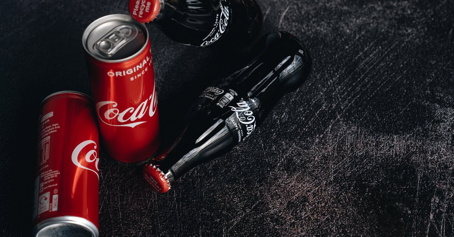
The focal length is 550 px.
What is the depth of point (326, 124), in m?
0.567
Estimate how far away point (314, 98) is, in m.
0.586
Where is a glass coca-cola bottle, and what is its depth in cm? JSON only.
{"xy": [233, 108], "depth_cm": 50.0}
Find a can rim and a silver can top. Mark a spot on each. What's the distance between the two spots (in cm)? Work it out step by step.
Can rim: pixel (107, 20), depth ≈ 44.8 cm
Silver can top: pixel (115, 38), depth ≈ 43.9 cm
Offset in the image plane ≈ 1.8 cm
Depth offset = 44.8 - 43.9 = 0.9 cm
Total distance = sqrt(offset in the image plane^2 + depth offset^2) = sqrt(1.8^2 + 0.9^2) = 2.0 cm
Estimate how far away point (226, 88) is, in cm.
51.4
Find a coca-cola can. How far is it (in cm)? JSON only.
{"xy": [123, 87], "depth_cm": 44.6}
